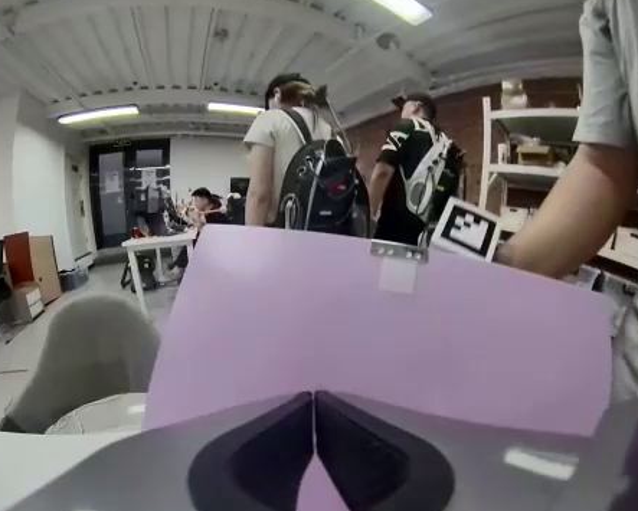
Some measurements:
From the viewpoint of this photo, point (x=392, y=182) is 114.0 centimeters away.
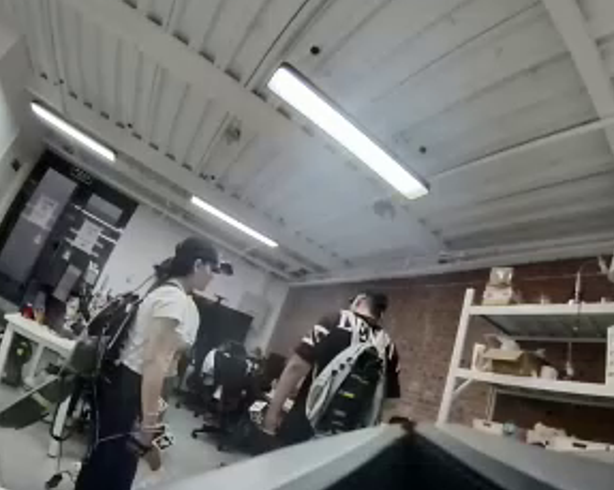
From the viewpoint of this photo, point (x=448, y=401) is 174.9 centimeters away.
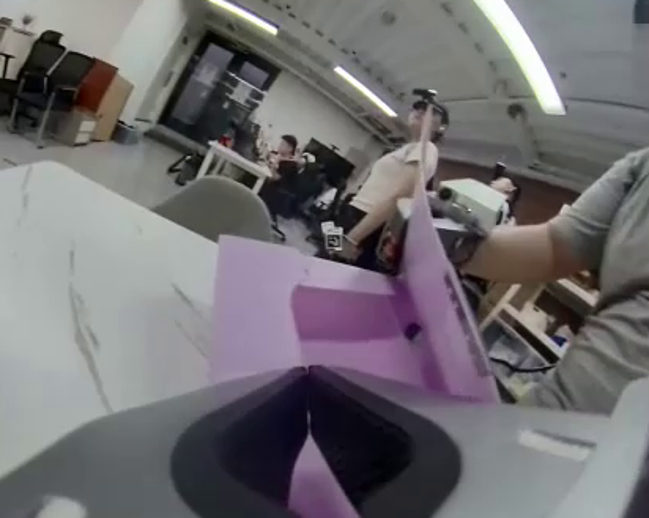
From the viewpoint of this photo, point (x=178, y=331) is 20.0 centimeters away.
